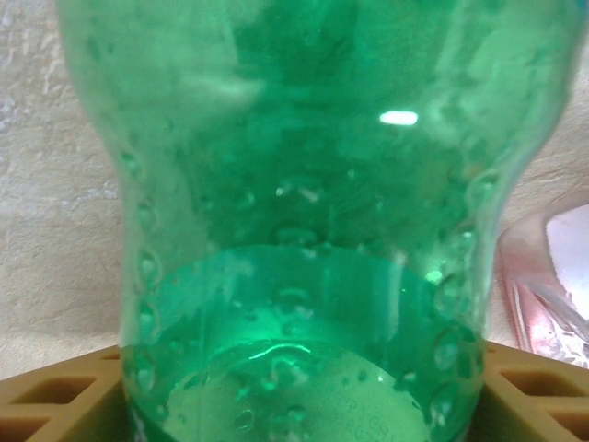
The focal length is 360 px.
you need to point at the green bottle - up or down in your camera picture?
up
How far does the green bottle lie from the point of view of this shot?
2.4 inches
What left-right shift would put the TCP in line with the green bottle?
0.1 inches to the left
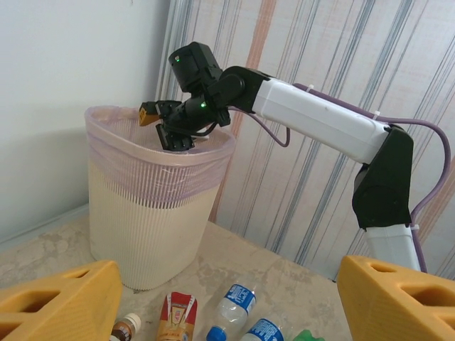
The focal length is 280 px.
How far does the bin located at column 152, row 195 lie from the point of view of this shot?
17.5 inches
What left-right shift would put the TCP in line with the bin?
4.7 inches to the left
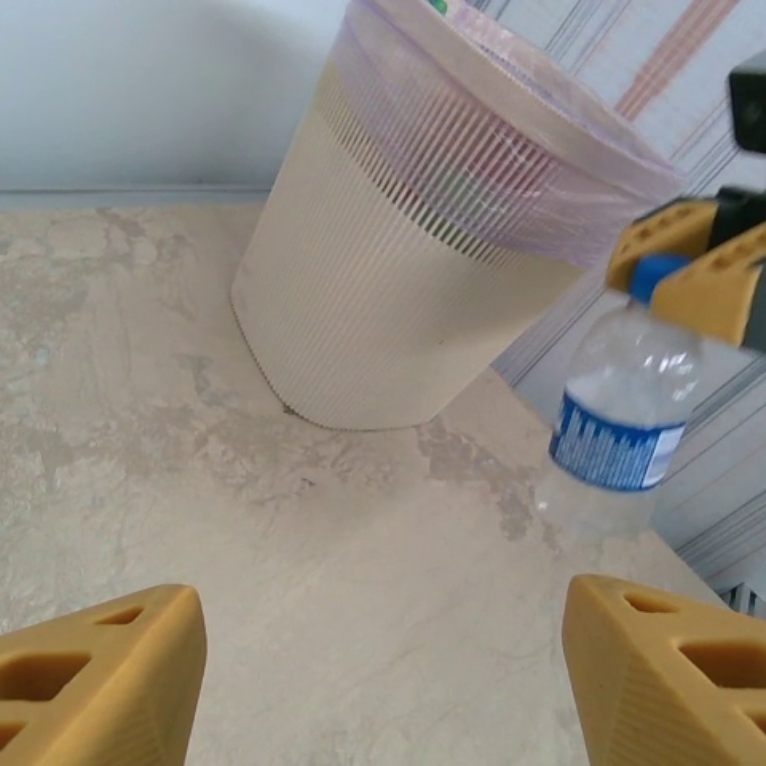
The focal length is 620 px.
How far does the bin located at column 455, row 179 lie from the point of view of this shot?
15.0 inches
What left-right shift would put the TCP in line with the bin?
1.8 inches to the right
